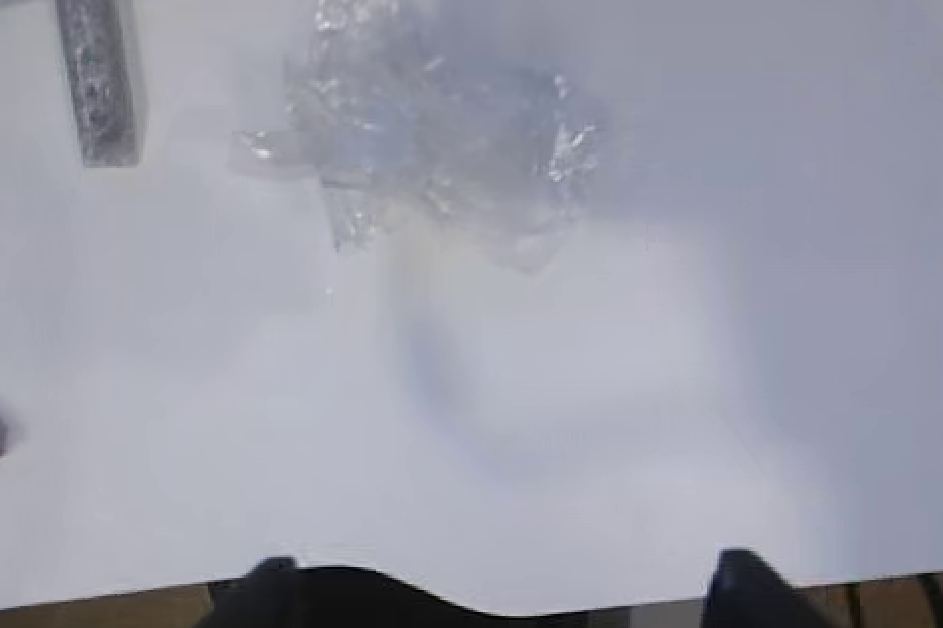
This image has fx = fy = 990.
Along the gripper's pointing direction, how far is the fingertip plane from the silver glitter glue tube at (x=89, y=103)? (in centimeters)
19.6 cm

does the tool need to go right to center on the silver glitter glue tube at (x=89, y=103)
no

